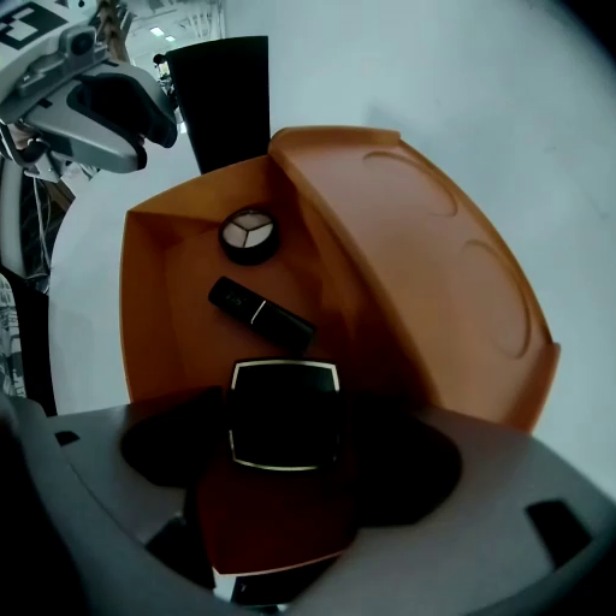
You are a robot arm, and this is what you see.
the black lipstick tube at (x=261, y=317) est. width: 2 cm
the black square compact at (x=284, y=415) z distance from camera: 9 cm
closest between the black lipstick tube at (x=261, y=317) and the round compact at (x=250, y=235): The black lipstick tube
